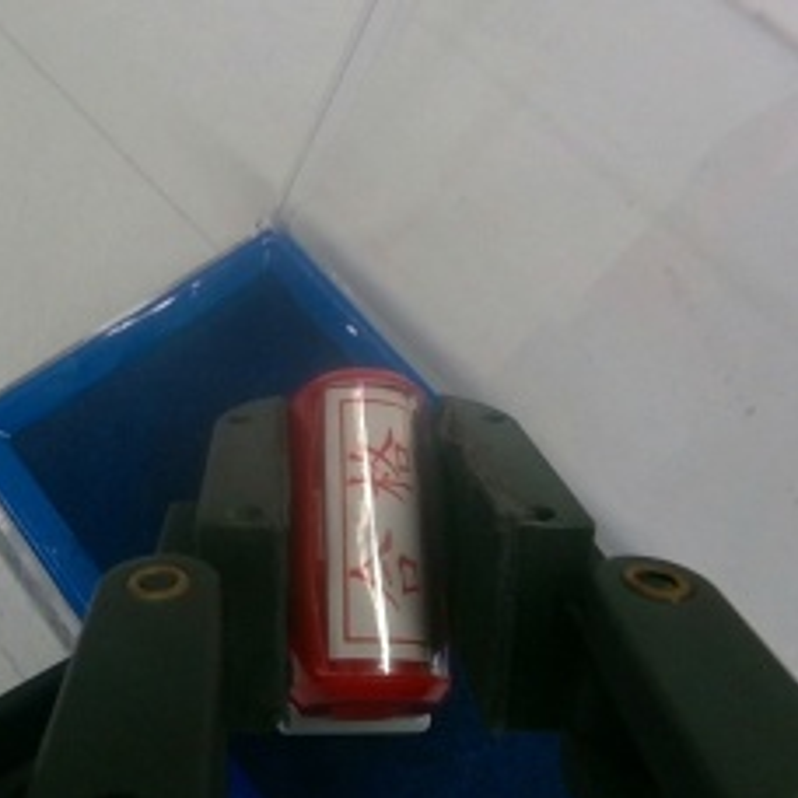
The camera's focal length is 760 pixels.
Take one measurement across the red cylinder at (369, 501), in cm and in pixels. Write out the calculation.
Real size ≈ 4.7 cm
Edge pixels: (369, 369), (369, 719)
Apparent size = 719 - 369 = 350 px
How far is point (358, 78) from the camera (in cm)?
21.4
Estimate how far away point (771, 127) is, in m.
0.216
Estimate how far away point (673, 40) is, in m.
0.228
